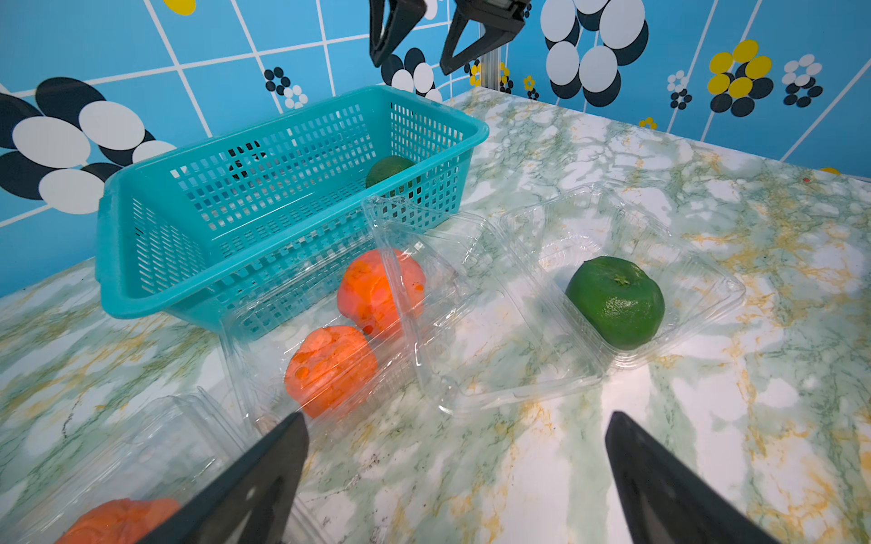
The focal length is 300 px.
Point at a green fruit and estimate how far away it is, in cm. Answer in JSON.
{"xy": [612, 291], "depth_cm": 24.4}
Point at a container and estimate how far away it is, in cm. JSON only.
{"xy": [582, 225], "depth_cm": 37.9}
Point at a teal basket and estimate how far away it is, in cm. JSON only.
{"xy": [216, 218], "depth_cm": 40.5}
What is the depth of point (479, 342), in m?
0.279
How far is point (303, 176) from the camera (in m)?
0.456
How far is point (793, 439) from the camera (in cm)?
20.6
